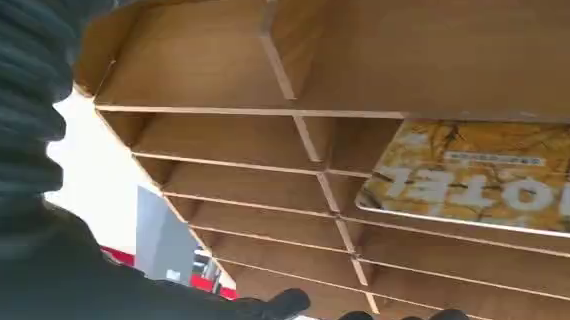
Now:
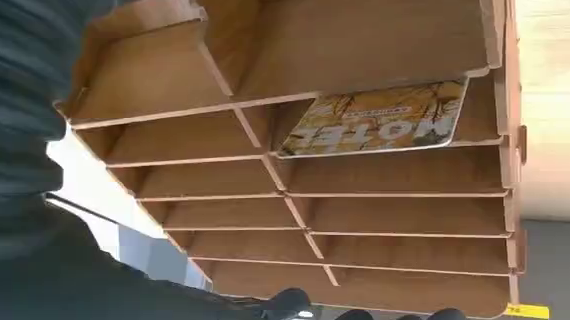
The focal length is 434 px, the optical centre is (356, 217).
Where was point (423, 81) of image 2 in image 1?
[557, 120]
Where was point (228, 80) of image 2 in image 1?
[292, 81]
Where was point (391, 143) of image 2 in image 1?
[526, 218]
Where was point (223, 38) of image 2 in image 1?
[291, 27]
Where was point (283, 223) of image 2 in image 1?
[328, 243]
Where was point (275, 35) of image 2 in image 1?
[353, 27]
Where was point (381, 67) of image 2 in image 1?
[498, 92]
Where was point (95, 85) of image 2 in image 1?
[127, 60]
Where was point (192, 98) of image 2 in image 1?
[242, 95]
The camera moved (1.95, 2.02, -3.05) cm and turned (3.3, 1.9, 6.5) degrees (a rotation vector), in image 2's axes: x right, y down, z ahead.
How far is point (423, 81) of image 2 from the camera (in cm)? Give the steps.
In image 1: (557, 120)
Lens distortion: small
Corrected for the turn = (557, 120) rotated by (-3.3, -1.9, -6.5) degrees = (527, 126)
Shift in x = 527 − 423 = 104 px
Pixels from centre = 527 − 356 = 171 px
Depth = (focal length × move right − pixels from centre × move ahead) / shift = (434 × 1.95 − 171 × (-3.05)) / 104 = (846.3 − (-521.55)) / 104 = 1367.85 / 104 = 13.2 cm
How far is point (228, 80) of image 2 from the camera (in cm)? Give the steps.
In image 1: (292, 81)
Lens distortion: small
Corrected for the turn = (292, 81) rotated by (-3.3, -1.9, -6.5) degrees = (265, 116)
Shift in x = 265 − 228 = 37 px
Pixels from centre = 265 − 356 = -91 px
Depth = (focal length × move right − pixels from centre × move ahead) / shift = (434 × 1.95 − (-91) × (-3.05)) / 37 = (846.3 − 277.55) / 37 = 568.75 / 37 = 15.4 cm
